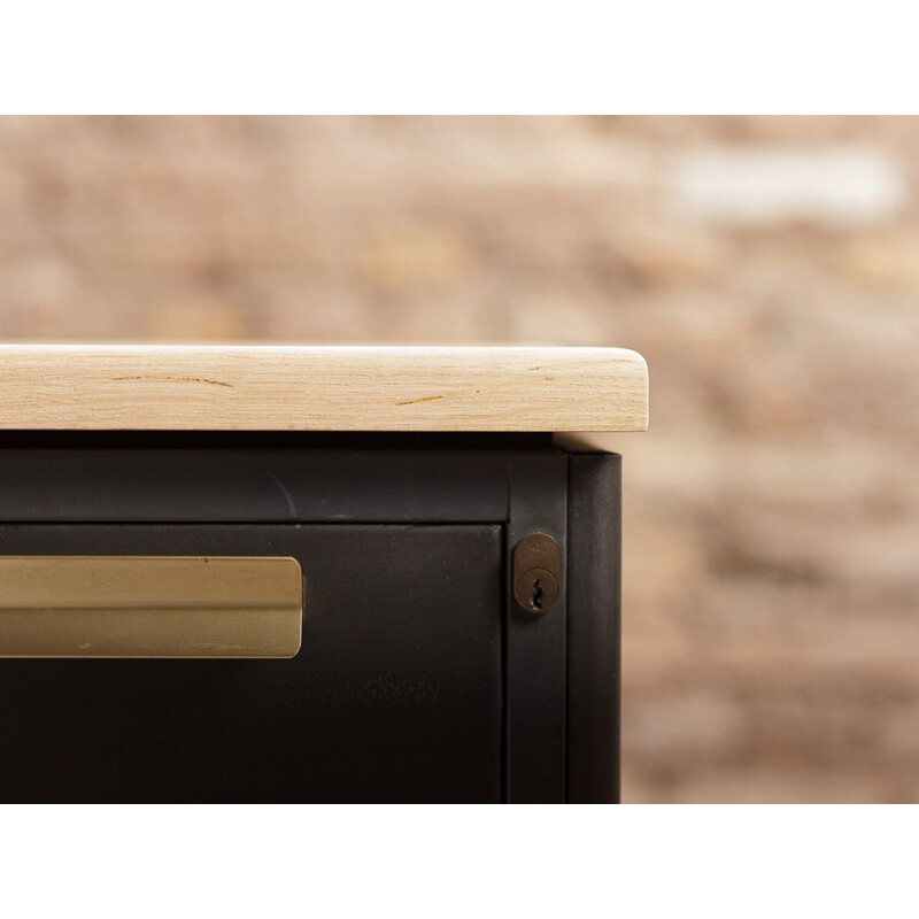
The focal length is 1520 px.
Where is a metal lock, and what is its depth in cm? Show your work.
Location: (537, 572)
Endpoints: (537, 612), (538, 532)
Size in the image = sqrt((538 - 537)^2 + (612 - 532)^2) = 80 px
Actual size: about 2.8 cm
Depth = focal length * actual size / size in the image = 1520 * 2.8 / 80 = 53.2 cm
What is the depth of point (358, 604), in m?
0.53
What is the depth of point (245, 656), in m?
0.52
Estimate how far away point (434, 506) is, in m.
0.53
